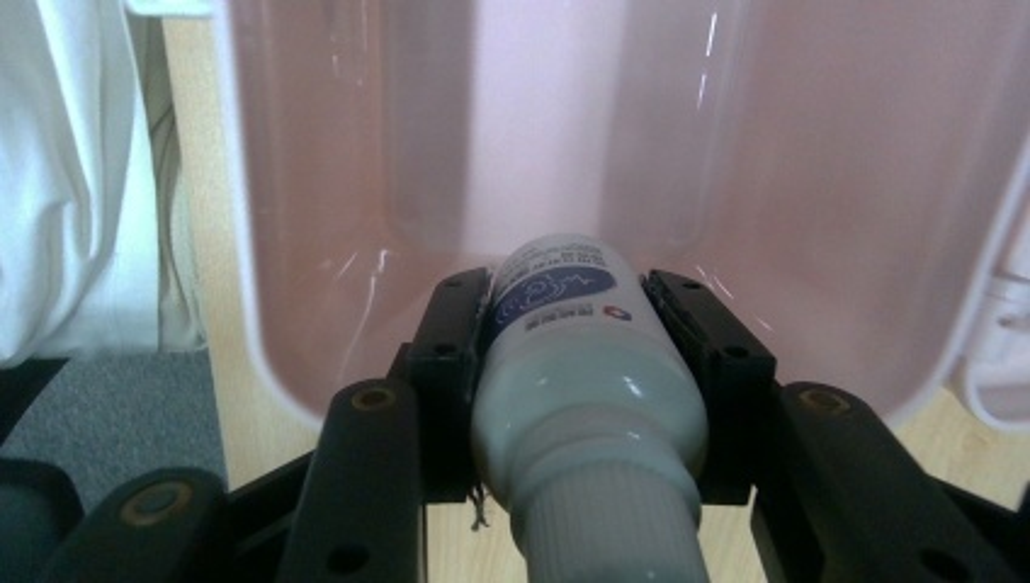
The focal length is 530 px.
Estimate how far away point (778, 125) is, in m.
0.21
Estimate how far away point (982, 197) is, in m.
0.12
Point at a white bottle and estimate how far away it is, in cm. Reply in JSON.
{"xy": [589, 414], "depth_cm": 6.6}
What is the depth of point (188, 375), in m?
0.86
